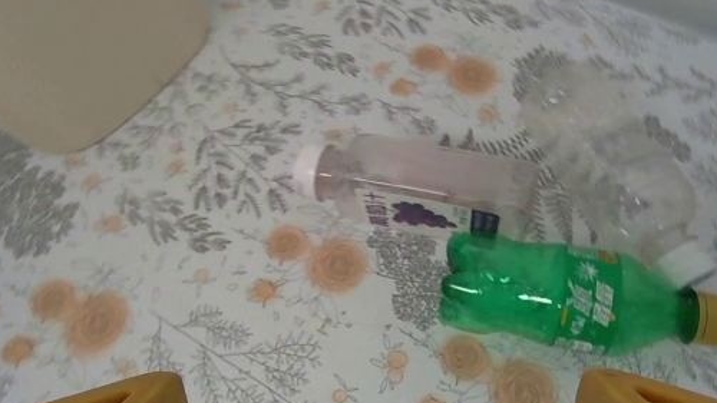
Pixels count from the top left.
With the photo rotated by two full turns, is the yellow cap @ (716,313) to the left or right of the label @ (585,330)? Right.
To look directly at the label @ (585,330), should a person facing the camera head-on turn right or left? Left.
